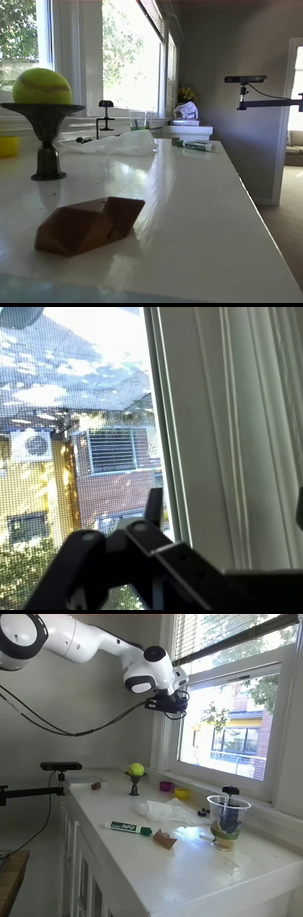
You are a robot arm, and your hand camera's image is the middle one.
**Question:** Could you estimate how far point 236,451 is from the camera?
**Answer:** 9.1 inches

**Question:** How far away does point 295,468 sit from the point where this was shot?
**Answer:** 8.3 inches

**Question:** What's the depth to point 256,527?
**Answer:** 8.8 inches

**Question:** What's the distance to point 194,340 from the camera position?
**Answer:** 9.1 inches

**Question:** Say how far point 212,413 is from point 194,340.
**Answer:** 2.2 inches

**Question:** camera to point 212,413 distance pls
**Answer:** 8.9 inches

